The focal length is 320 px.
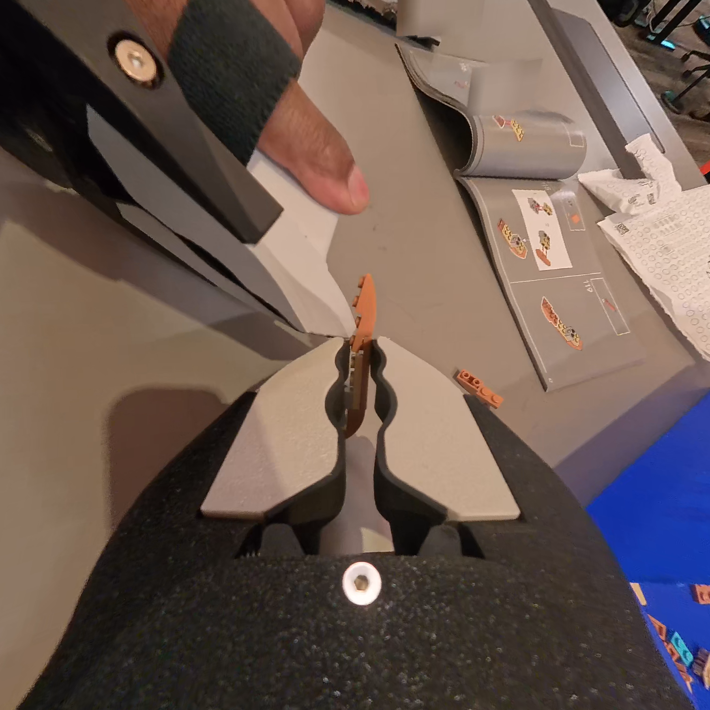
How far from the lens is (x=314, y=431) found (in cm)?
8.2

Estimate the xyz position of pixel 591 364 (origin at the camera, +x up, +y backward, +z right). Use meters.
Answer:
(-0.008, -0.248, 0.187)

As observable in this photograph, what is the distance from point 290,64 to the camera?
0.08 m

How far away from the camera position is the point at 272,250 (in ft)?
0.29

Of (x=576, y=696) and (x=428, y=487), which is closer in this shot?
(x=576, y=696)

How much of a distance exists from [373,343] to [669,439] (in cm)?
26.4

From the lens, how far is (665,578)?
0.12 meters

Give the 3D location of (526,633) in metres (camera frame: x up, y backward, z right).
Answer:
(-0.039, -0.043, 0.024)

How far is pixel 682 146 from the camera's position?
1.477 feet

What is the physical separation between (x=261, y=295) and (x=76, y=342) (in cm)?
10.8

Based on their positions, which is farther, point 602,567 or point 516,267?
point 516,267

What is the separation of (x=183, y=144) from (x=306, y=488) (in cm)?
7.7

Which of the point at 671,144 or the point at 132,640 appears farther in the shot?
the point at 671,144

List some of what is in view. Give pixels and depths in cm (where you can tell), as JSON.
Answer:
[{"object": "open instruction booklet", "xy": [556, 272], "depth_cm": 27.1}, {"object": "flat orange brick assembly", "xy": [368, 309], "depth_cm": 13.0}, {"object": "loose orange brick", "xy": [480, 392]}, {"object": "grey table", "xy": [413, 231], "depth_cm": 24.1}, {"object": "blue bin", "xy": [679, 518], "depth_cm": 14.5}]

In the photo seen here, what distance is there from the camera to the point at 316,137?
3.72 inches

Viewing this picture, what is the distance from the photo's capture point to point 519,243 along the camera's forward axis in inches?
10.41

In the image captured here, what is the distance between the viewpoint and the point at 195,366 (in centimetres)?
16.4

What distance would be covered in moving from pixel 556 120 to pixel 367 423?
32.0 centimetres
